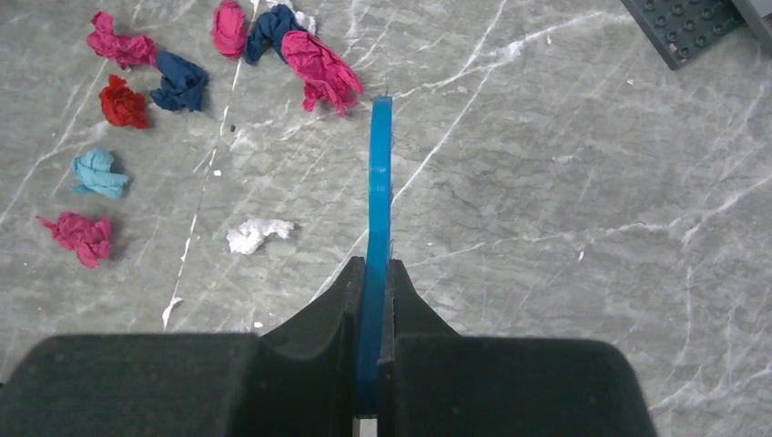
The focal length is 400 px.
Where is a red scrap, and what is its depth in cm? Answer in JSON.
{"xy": [121, 100], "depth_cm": 33.8}
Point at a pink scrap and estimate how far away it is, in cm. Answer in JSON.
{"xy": [319, 67], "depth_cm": 31.5}
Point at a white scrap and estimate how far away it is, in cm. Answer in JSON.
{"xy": [245, 237], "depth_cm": 35.6}
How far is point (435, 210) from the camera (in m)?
0.346
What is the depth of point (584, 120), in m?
0.336
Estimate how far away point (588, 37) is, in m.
0.334
